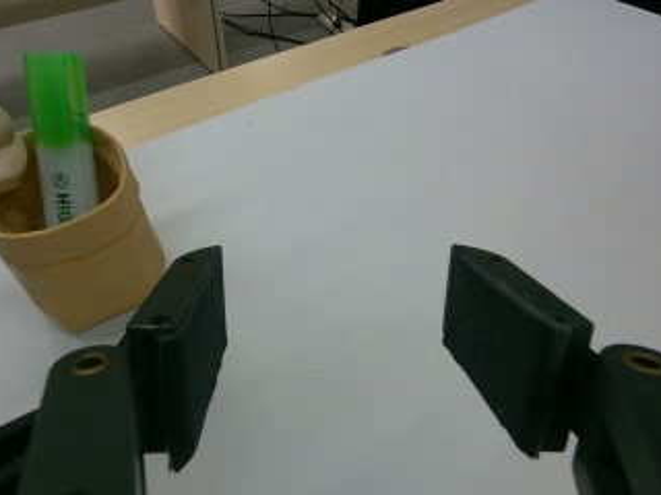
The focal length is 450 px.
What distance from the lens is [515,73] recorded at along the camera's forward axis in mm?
417

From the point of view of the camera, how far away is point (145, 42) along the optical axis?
1885 millimetres

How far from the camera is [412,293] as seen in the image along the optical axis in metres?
0.249

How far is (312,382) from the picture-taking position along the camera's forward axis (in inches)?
8.35

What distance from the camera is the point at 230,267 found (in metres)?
0.253

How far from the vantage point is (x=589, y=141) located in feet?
1.160

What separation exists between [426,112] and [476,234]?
132 millimetres

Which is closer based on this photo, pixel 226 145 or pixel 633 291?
pixel 633 291

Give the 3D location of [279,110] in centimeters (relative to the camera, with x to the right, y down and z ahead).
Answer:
(-4.1, -11.1, 35.9)

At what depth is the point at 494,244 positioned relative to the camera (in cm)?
27.8

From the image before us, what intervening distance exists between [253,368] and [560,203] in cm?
22.7

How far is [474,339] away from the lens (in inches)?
3.69

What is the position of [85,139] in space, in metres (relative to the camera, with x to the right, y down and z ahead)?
(-0.114, -0.050, 0.200)

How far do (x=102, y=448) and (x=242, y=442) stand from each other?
15.6cm

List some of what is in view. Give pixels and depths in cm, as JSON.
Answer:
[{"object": "green highlighter pen", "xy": [56, 124], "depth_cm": 19.2}, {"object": "small tan paper-like cup", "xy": [73, 256], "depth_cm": 17.7}]

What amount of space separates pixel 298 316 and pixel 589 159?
0.250 metres

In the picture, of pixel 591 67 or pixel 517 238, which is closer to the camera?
pixel 517 238

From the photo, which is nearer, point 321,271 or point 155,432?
point 155,432
